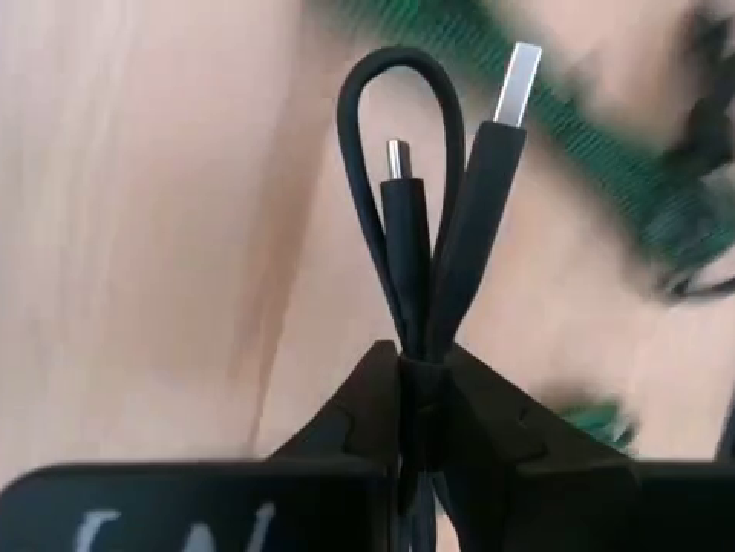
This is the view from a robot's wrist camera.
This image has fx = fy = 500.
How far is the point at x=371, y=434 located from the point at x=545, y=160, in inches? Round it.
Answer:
About 4 in
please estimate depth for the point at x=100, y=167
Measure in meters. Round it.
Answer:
About 0.11 m
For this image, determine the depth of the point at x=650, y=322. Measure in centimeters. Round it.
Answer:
About 17 cm
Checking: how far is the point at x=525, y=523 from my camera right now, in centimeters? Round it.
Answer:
About 6 cm
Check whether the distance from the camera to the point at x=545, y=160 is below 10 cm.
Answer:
No
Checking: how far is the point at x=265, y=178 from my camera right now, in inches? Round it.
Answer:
About 5 in
